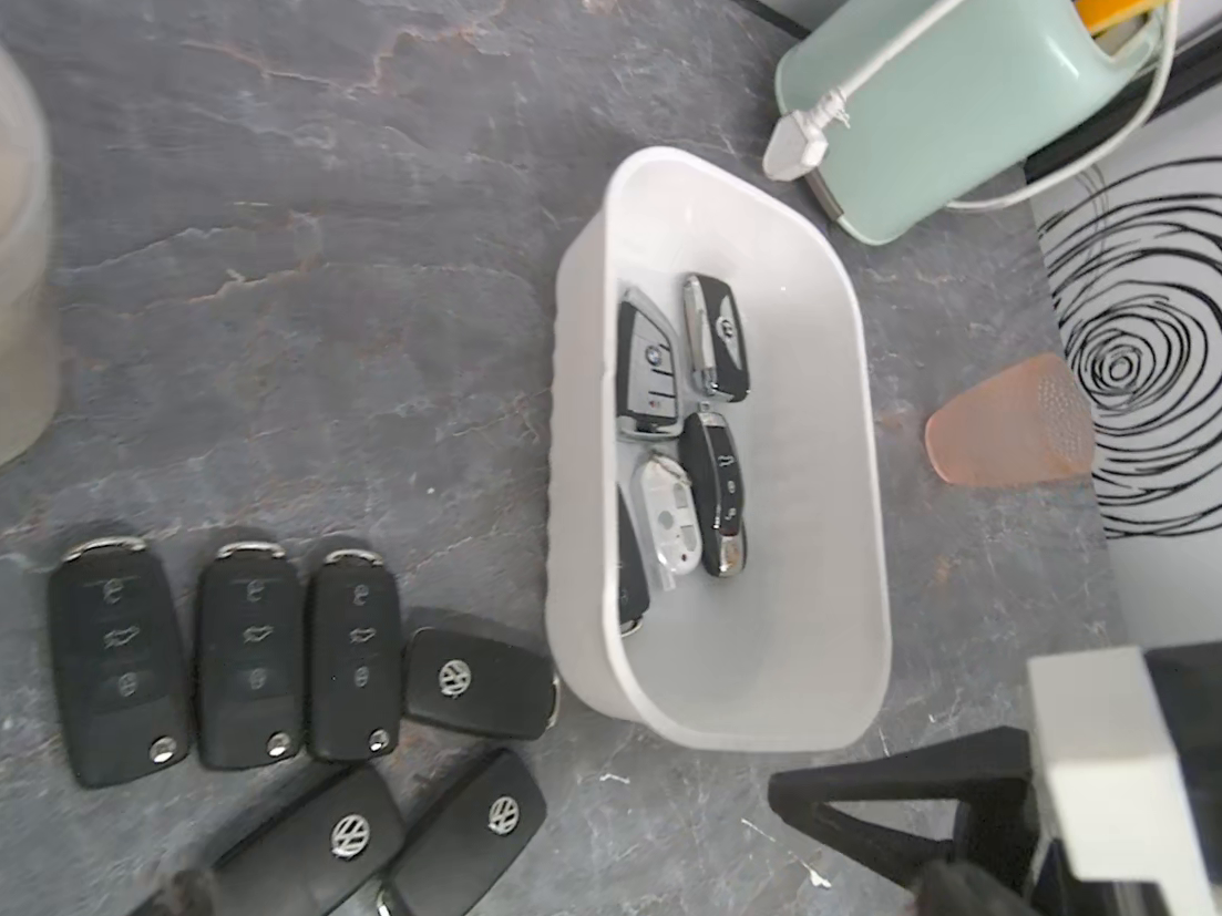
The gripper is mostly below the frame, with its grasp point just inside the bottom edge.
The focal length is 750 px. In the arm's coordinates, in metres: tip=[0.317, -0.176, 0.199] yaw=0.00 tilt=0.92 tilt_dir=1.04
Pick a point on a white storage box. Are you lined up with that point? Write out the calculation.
White storage box: pixel (768, 648)
Going straight down, the gripper lands at: (249, 789)
Gap right in the picture ≈ 0.246 m
Gap up in the picture ≈ 0.054 m
Picture right, in the arm's axes = (cos(yaw), sin(yaw)) = (cos(0.00), sin(0.00)) = (1.000, 0.000)
Picture up, in the arm's axes = (-sin(yaw), cos(yaw)) = (0.000, 1.000)
Move = gap right × picture right + gap up × picture up = 0.246 × (1.000, 0.000) + 0.054 × (0.000, 1.000) = (0.246, 0.054) m
Target = tip + move = (0.317, -0.176) + (0.246, 0.054) = (0.563, -0.122) m
Distance to move = √(0.246² + 0.054²) = 0.252 m
Lined up (within 0.02 m)? 0.252 ≥ 0.02, so no
